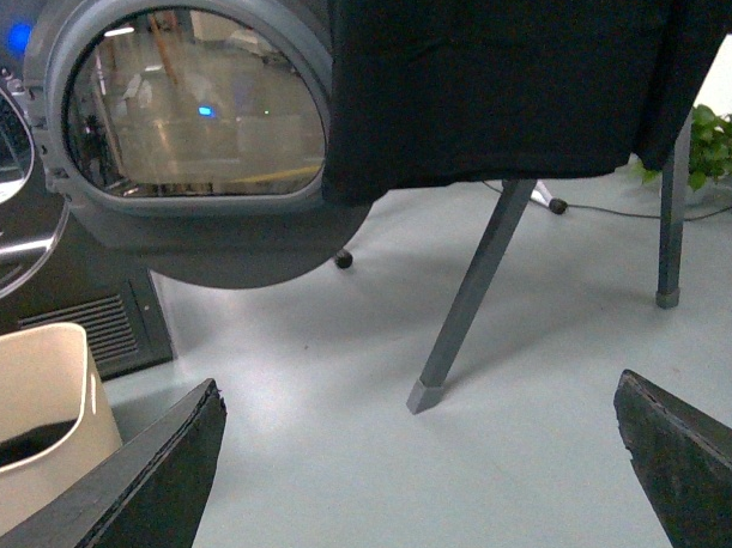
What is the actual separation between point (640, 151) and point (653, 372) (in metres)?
0.448

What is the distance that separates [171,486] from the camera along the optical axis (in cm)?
7.8

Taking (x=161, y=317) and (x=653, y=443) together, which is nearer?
(x=653, y=443)

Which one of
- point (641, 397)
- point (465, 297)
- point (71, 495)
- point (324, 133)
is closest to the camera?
point (71, 495)

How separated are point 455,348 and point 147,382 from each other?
579mm

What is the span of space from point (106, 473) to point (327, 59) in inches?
21.04

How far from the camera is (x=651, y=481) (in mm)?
87

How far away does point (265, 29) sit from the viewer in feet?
1.708

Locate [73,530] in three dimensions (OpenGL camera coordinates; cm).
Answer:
(-3.8, -3.3, -6.1)

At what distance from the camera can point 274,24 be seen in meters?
0.518

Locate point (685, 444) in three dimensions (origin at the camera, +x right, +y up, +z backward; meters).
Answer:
(0.053, -0.028, -0.078)

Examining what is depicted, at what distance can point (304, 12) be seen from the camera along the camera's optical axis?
1.691ft

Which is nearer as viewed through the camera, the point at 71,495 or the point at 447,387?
the point at 71,495

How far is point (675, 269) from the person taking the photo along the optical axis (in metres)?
1.025

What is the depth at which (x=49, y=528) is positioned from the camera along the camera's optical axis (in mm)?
62

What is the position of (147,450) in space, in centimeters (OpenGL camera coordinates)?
(-3.5, -2.8, -7.5)

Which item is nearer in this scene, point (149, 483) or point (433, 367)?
point (149, 483)

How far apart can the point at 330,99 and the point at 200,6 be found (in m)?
0.167

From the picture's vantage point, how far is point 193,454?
0.277 feet

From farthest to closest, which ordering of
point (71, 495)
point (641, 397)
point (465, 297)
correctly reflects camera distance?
point (465, 297) > point (641, 397) > point (71, 495)

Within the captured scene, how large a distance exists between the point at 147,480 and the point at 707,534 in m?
0.088

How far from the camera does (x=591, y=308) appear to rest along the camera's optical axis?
3.364 feet

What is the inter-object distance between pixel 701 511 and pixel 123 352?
968 mm
